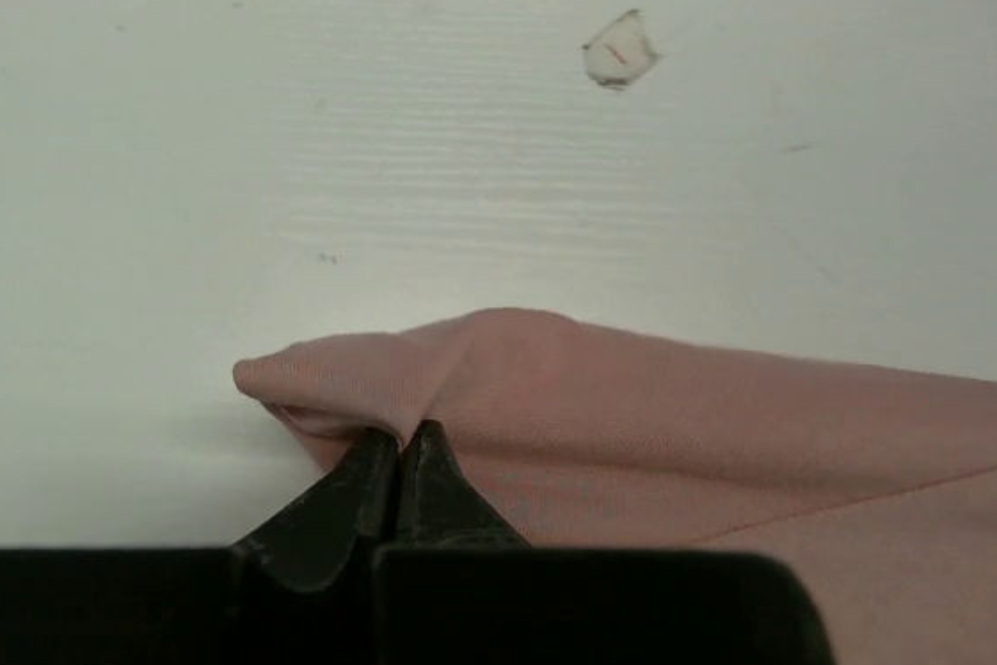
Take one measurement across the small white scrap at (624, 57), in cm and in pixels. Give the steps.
Actual size ≈ 2.1 cm
Opposite edges: (602, 29), (639, 77)
Size in the image = sqrt((639 - 602)^2 + (77 - 29)^2) = 61 px
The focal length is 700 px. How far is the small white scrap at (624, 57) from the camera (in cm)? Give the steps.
Depth = focal length * actual size / size in the image = 700 * 2.1 / 61 = 24.1 cm
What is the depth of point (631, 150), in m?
0.233
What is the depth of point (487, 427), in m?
0.184
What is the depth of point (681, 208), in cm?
23.1
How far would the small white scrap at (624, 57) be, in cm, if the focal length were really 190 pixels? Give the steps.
Depth = focal length * actual size / size in the image = 190 * 2.1 / 61 = 6.5 cm
